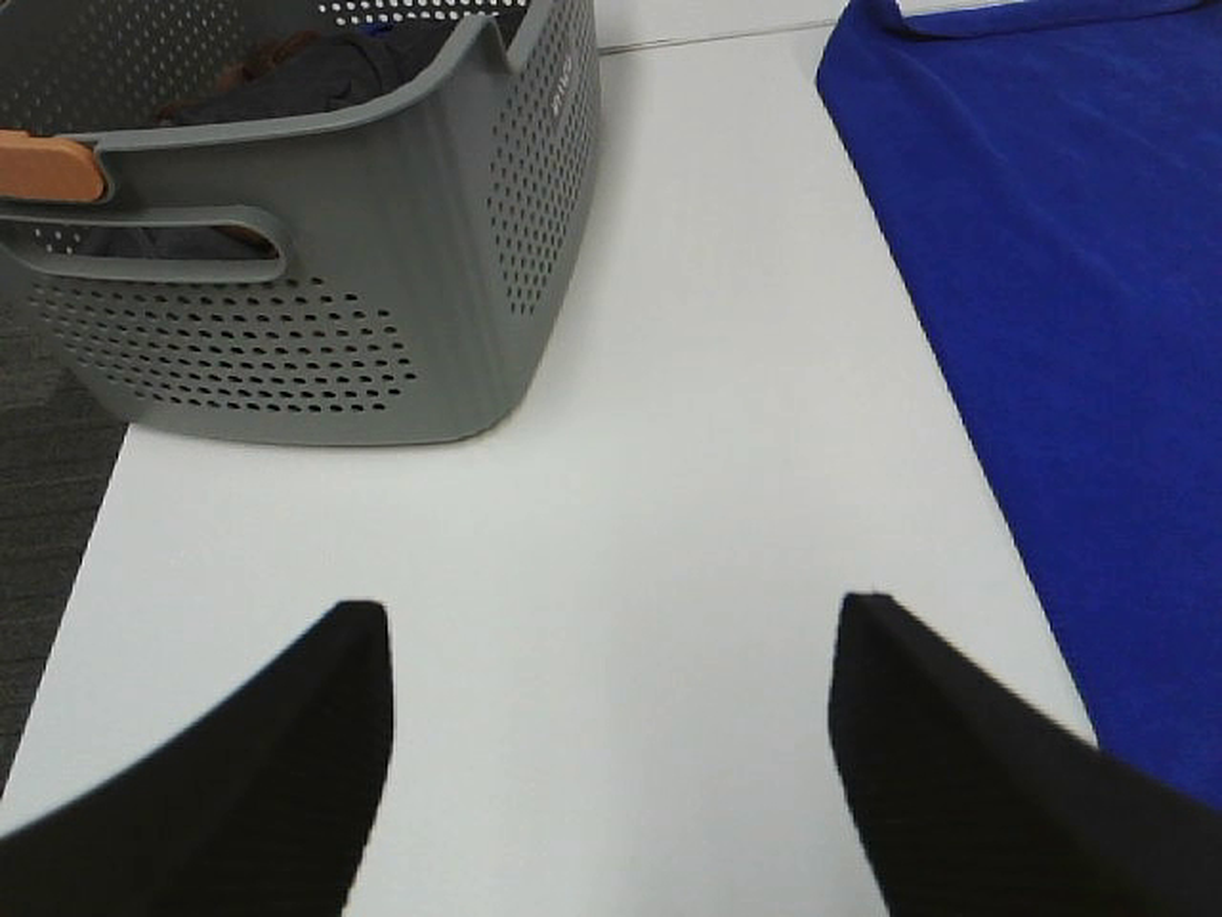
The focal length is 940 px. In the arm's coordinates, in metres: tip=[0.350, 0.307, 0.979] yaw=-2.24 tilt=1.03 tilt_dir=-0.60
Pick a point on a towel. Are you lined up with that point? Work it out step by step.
Towel: pixel (1072, 287)
Going straight down, the gripper lands: below the image
Offset right in the image ≈ 0.220 m
Offset up in the image ≈ 0.303 m
Image right, in the arm's axes = (cos(yaw), sin(yaw)) = (cos(-2.24), sin(-2.24)) = (-0.620, -0.784)
Image up, in the arm's axes = (-sin(yaw), cos(yaw)) = (0.784, -0.620)
Move = offset right * image right + offset up * image up = 0.220 * (-0.620, -0.784) + 0.303 * (0.784, -0.620) = (0.101, -0.360) m
Target = tip + move = (0.350, 0.307) + (0.101, -0.360) = (0.451, -0.053) m
Distance to move = sqrt(0.101^2 + (-0.360)^2) = 0.374 m
Lined up (within 0.02 m)? 0.374 >= 0.02, so no
